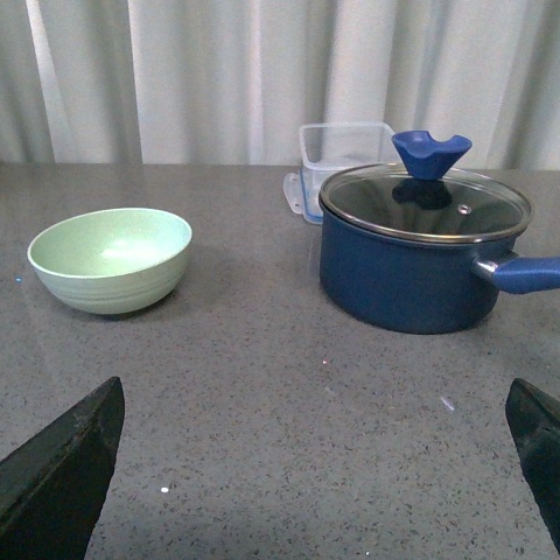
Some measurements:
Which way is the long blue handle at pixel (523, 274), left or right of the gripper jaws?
right

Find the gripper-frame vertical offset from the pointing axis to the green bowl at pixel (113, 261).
down 13.5 cm

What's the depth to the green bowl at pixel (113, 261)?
44.8 cm

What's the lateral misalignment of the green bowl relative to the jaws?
left 15.9 cm

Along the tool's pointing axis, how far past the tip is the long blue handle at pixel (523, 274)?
18.8 cm

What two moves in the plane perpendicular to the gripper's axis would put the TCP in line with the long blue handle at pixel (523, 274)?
right 15.7 cm, down 7.4 cm

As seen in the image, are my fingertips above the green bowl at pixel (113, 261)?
no

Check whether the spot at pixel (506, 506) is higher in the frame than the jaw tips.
no

